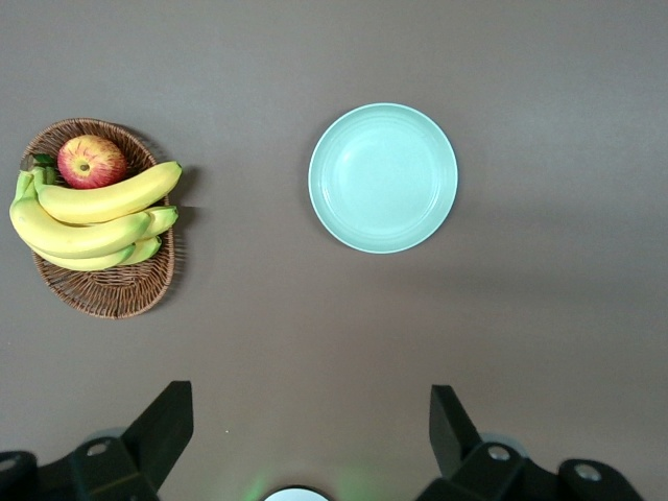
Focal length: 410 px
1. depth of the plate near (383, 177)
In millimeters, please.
560mm
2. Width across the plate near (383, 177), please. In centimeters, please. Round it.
20cm
